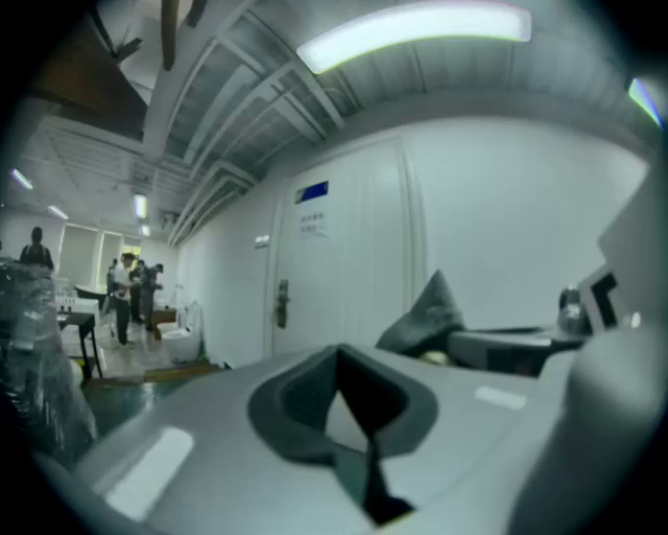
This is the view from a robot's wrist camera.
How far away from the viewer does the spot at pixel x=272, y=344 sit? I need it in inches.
42.9 in.
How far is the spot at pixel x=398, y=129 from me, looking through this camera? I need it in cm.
77.6 cm.
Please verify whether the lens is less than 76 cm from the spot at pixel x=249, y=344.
No.
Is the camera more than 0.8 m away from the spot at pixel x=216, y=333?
Yes.
